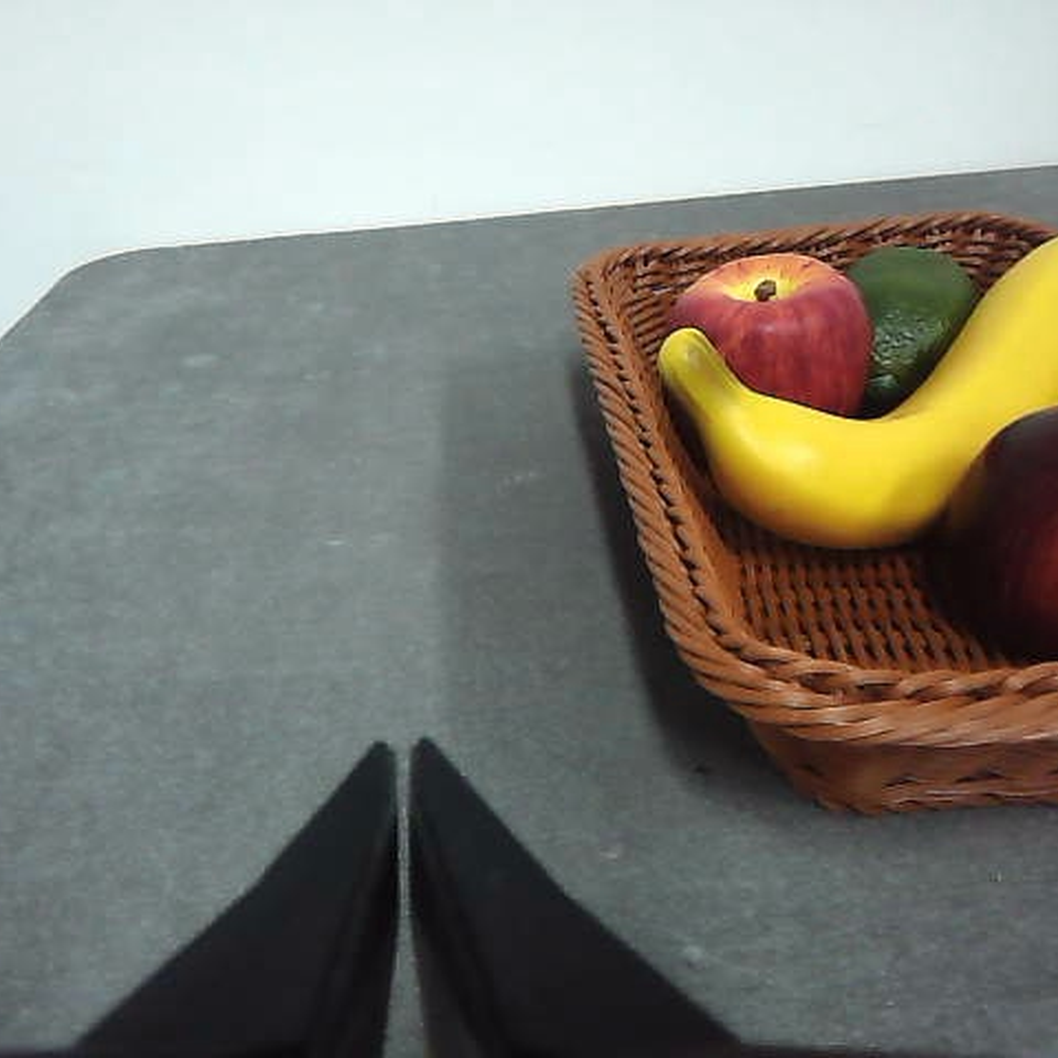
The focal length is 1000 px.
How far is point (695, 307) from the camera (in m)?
0.34
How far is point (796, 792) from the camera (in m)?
0.26
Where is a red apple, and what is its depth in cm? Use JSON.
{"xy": [772, 329], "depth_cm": 32.4}
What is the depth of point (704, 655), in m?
0.22
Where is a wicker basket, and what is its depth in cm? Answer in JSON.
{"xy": [719, 594], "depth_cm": 22.8}
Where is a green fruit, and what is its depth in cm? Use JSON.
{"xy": [907, 311], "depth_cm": 36.1}
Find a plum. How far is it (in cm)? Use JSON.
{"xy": [1032, 532], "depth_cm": 25.5}
